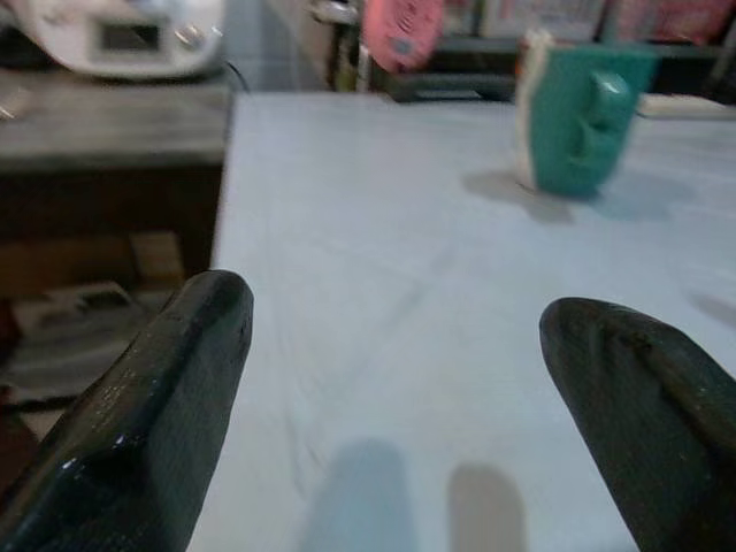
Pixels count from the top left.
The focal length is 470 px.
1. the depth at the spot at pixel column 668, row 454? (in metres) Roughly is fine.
0.07
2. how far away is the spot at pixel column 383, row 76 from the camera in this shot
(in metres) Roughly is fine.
0.74
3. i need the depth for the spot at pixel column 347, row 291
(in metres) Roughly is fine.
0.21
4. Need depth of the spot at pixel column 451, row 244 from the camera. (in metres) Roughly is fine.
0.26
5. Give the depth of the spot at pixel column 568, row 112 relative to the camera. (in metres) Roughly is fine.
0.31
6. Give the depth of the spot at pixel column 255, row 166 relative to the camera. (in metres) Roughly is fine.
0.38
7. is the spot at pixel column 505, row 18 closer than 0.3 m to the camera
Nope.
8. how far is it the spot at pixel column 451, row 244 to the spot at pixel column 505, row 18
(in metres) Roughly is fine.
0.68
